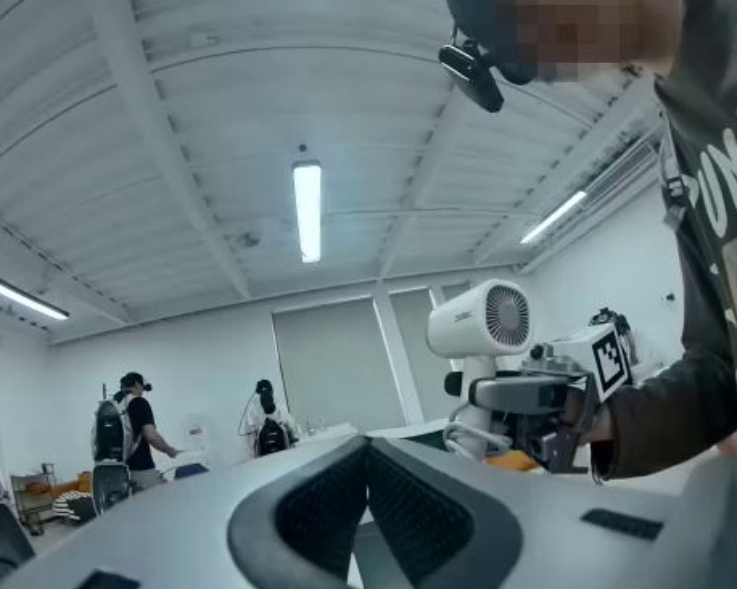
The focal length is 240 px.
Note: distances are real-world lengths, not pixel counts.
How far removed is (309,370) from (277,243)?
176.3 centimetres

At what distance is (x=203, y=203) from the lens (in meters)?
1.708

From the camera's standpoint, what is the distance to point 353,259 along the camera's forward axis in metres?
3.412

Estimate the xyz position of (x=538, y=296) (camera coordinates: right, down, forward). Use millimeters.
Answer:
(3423, -15, 4373)

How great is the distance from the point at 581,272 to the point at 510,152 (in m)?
2.850

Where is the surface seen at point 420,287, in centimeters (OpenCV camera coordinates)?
(86.7, -12.7, 399.4)

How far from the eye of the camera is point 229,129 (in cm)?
131.3

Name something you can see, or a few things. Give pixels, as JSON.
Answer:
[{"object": "hair dryer", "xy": [481, 321]}]

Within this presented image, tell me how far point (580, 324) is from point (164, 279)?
6.376 meters

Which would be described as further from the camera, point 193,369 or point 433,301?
point 433,301

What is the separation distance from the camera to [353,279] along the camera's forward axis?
3.543m

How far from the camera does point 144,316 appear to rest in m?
2.698

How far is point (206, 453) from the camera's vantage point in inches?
90.57

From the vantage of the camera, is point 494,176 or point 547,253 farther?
point 547,253

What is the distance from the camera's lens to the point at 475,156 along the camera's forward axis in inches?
82.56

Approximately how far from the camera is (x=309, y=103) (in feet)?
4.416

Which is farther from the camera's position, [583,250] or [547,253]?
[547,253]

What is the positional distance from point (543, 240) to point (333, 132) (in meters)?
4.277
